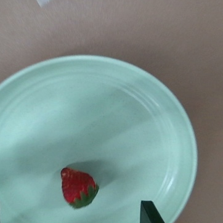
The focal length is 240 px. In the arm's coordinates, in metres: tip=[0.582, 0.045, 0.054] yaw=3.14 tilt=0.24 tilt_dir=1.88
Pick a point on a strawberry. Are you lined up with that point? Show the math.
Strawberry: pixel (79, 188)
Spot straight below the gripper: (69, 166)
Error right in the picture ≈ 0.007 m
Error up in the picture ≈ -0.010 m
Picture right, in the arm's axes = (cos(yaw), sin(yaw)) = (cos(3.14), sin(3.14)) = (-1.000, 0.002)
Picture up, in the arm's axes = (-sin(yaw), cos(yaw)) = (-0.002, -1.000)
Move = error right × picture right + error up × picture up = 0.007 × (-1.000, 0.002) + (-0.010) × (-0.002, -1.000) = (-0.007, 0.010) m
Target = tip + move = (0.582, 0.045) + (-0.007, 0.010) = (0.575, 0.055) m
Distance to move = √((-0.007)² + 0.010²) = 0.012 m
Lined up (within 0.02 m)? 0.012 < 0.02, so yes
